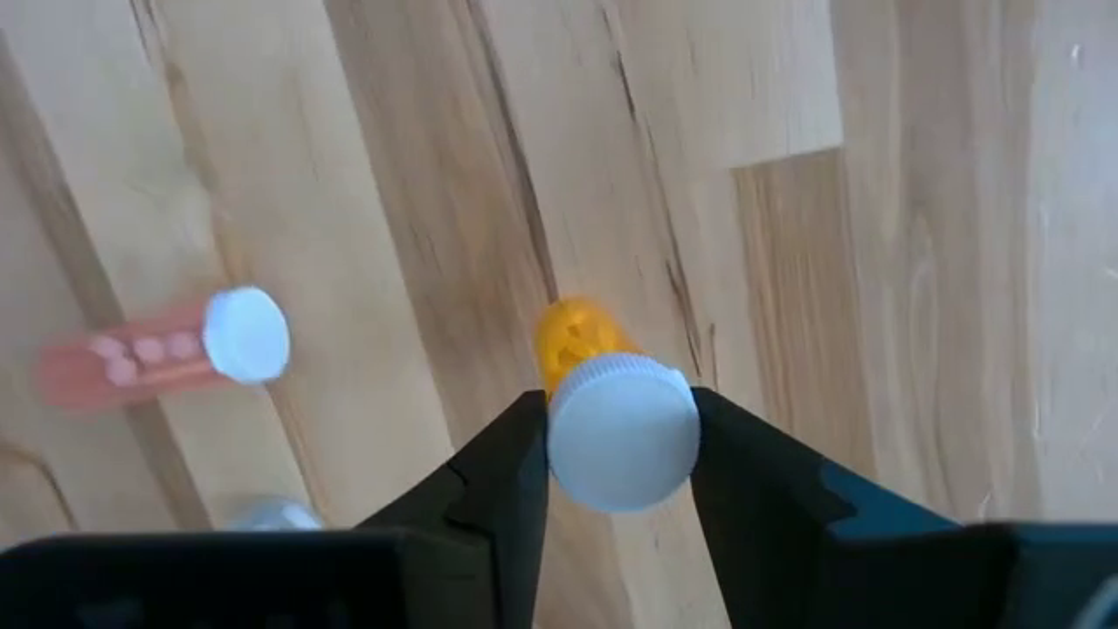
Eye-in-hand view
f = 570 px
Question: If something struck the pink bottle at (215, 341) on its left as seen in the photo, would the pink bottle at (215, 341) move toward the middle or the edge of the frame?
Answer: the middle

Question: If you flipped this picture across its vertical axis, on which side of the pink bottle at (215, 341) would the white cap at (622, 411) be: left or right?
Answer: left

